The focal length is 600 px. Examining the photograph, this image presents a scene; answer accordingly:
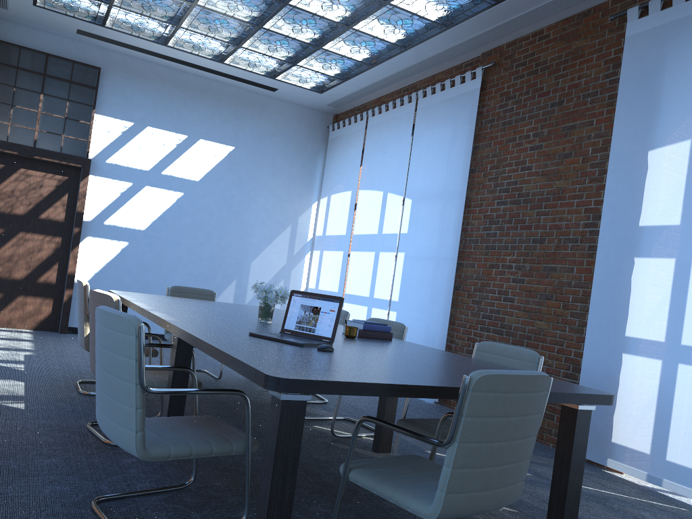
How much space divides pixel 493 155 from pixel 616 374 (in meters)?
2.75

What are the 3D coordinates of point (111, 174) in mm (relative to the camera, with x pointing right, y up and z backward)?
(-3324, 1548, -8475)

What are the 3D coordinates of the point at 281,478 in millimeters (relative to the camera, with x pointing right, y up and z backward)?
(-232, -701, -2150)

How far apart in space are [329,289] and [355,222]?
3.81 feet

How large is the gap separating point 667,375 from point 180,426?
348 centimetres

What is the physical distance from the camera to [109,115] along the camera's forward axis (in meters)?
8.42

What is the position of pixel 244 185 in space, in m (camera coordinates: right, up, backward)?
(-1.59, 1.54, -9.41)

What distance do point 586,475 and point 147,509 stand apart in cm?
322

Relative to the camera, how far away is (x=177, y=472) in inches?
132

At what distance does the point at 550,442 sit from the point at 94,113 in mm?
7178

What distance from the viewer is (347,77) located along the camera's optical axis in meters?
8.22

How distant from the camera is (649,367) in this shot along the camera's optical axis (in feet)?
14.7

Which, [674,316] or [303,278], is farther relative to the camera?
[303,278]

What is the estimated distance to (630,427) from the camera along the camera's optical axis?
15.0ft

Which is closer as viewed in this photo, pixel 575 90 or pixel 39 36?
pixel 575 90

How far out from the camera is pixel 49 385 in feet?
16.5

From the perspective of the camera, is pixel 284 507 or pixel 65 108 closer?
pixel 284 507

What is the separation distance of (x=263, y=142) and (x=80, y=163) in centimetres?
274

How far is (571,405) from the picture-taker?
2.89m

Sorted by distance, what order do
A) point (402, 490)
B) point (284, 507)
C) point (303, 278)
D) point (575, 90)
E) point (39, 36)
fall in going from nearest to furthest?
point (284, 507)
point (402, 490)
point (575, 90)
point (39, 36)
point (303, 278)

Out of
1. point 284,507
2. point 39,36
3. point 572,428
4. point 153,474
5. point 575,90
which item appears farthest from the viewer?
point 39,36

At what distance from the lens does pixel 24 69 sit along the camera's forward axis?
784 cm

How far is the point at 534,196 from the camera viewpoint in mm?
5825
